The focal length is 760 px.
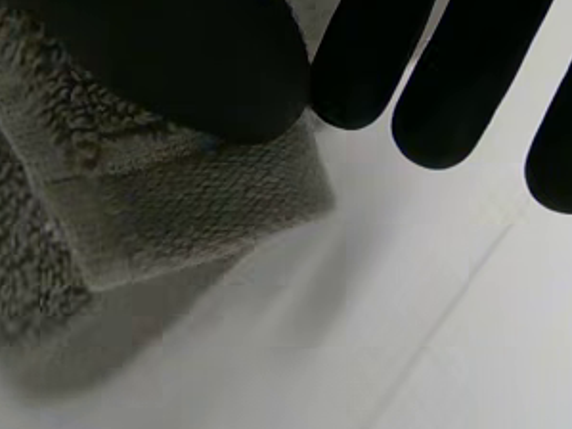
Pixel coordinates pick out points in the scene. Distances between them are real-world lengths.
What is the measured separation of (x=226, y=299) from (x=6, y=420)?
0.064 m

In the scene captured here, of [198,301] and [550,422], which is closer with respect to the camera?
[198,301]

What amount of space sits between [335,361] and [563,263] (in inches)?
4.71

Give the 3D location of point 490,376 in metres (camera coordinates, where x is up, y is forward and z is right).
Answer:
(-0.056, 0.261, 0.071)

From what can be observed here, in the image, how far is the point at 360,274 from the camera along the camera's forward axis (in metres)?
0.242

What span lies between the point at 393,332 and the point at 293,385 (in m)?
0.041

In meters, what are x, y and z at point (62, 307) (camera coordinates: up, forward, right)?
(-0.023, 0.191, -0.055)

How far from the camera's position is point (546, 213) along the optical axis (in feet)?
0.981

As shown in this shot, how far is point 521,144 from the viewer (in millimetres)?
300

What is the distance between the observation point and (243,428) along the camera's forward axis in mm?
209

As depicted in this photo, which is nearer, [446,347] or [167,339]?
[167,339]

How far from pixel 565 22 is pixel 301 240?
19.5 cm

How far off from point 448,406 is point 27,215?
0.145 metres

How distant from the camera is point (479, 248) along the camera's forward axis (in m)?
0.273

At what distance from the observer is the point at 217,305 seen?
21.3cm

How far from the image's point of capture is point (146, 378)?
0.198 metres

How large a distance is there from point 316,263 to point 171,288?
0.049m

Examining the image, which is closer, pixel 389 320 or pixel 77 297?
pixel 77 297

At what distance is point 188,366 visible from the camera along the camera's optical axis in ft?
0.672

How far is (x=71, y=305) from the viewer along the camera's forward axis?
192 mm

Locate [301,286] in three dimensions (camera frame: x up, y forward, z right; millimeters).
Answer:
(-22, 229, 5)
